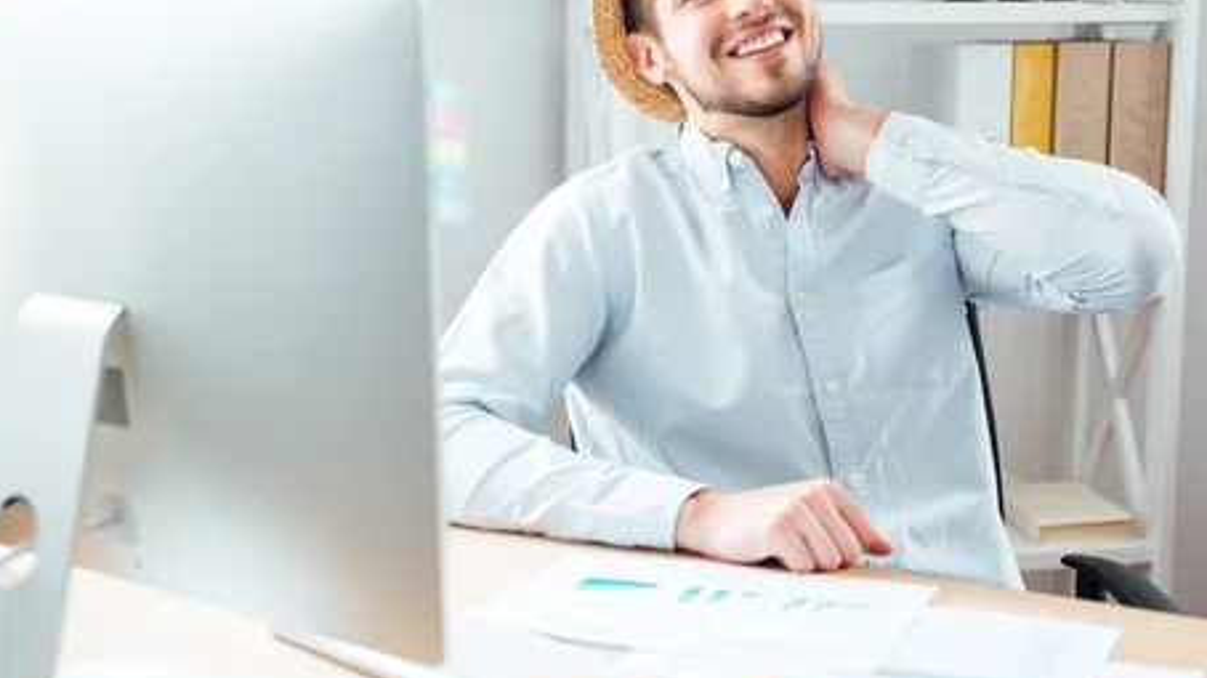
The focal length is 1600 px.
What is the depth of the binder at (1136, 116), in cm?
240.4
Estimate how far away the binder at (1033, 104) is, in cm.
237.1
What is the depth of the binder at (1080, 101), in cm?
238.1
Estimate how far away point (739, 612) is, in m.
1.26
